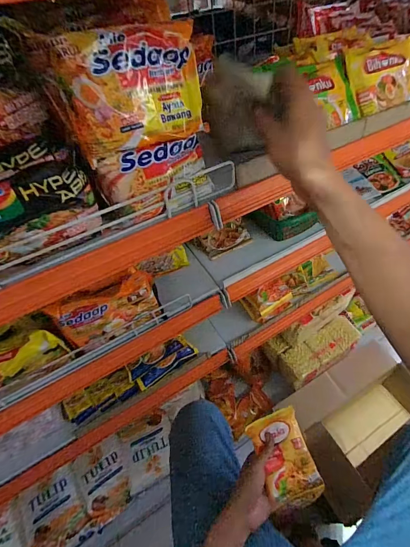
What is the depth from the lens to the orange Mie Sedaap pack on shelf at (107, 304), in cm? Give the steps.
Edges: (56, 327), (153, 285)
Real size across the view ~ 16.2 cm
Size in pixels = sqrt((153 - 56)**2 + (327 - 285)**2) = 106 px
Focal length ~ 310 px
Distance from the camera = focal length * real size / size in pixels = 310 * 16.2 / 106 = 47.4 cm
